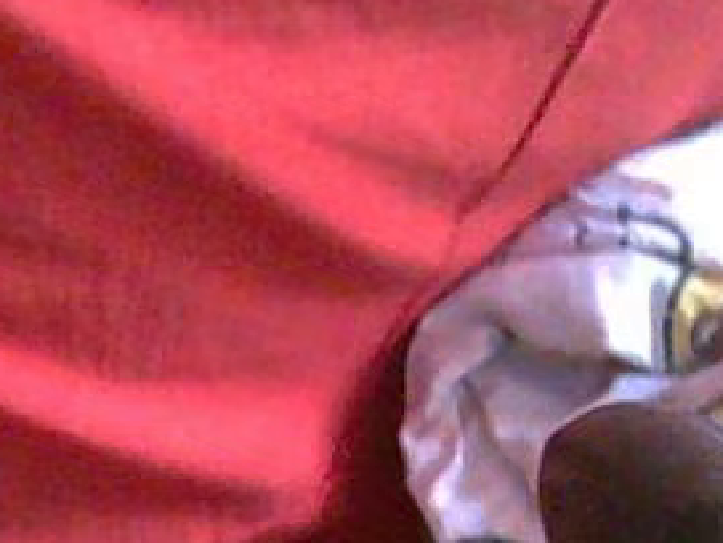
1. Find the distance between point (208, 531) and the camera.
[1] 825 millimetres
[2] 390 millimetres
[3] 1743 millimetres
2
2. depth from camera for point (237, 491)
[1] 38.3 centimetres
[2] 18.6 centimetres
1
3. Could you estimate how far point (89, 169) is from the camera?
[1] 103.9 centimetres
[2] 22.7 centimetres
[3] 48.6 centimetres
2
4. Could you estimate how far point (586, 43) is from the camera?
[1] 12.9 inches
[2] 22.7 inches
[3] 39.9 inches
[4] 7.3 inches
1
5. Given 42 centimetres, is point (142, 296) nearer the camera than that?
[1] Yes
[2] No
1
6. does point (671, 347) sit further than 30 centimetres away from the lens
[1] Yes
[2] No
1
